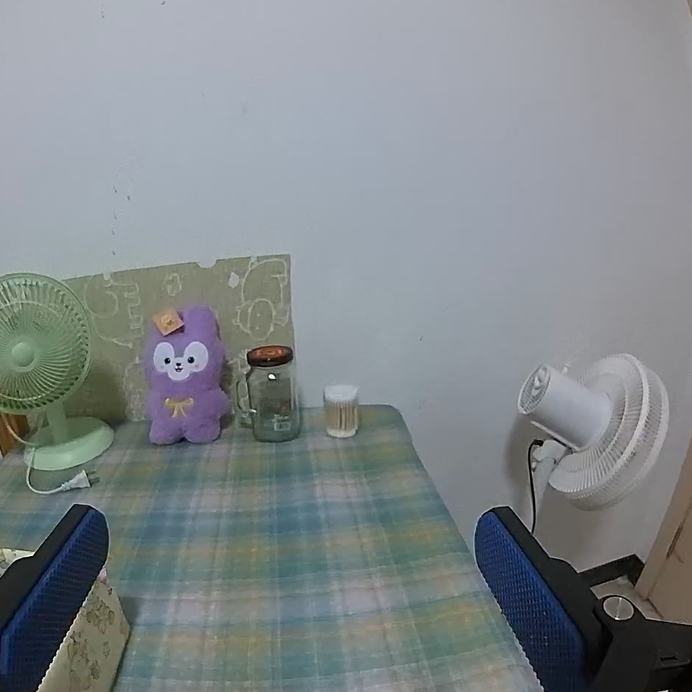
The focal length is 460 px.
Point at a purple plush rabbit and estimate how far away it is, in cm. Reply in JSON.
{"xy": [182, 388], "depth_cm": 71.1}
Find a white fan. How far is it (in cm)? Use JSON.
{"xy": [597, 428], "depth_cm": 64.6}
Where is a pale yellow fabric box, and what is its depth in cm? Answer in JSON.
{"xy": [80, 679], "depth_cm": 25.6}
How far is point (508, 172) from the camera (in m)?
0.701
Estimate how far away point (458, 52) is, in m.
0.621
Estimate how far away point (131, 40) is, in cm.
59.5
